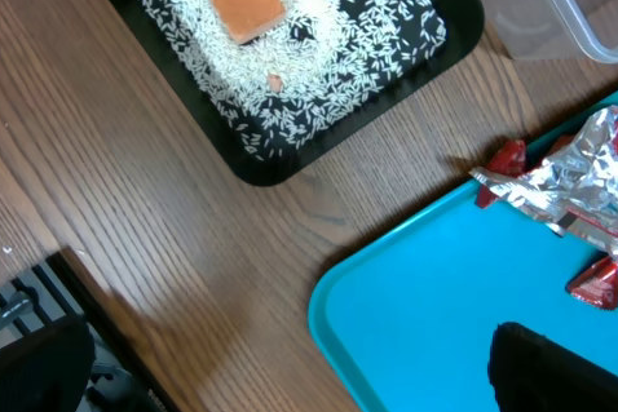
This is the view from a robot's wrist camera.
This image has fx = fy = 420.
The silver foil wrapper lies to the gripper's right.
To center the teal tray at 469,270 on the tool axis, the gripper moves 13.8 cm to the right and 12.7 cm down.
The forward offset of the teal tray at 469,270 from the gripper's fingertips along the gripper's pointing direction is 19.4 cm.
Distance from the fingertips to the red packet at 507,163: 26.3 cm.
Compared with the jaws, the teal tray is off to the right.
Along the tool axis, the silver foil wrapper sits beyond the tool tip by 19.0 cm.
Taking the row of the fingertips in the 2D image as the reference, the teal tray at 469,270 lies above it.
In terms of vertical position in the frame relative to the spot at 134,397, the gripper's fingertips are further up.
